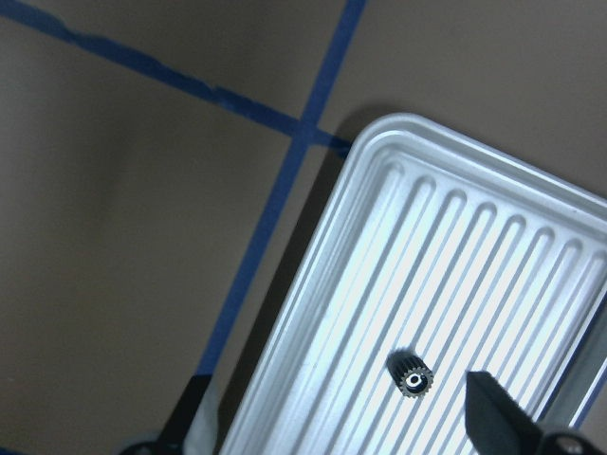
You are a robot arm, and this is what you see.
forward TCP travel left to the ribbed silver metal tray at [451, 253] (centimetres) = 10
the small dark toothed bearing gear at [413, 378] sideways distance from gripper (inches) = right: 2
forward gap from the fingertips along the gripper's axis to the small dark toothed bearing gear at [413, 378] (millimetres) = 100
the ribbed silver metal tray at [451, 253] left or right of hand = right
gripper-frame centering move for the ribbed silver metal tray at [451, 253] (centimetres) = right: 7; up: 3
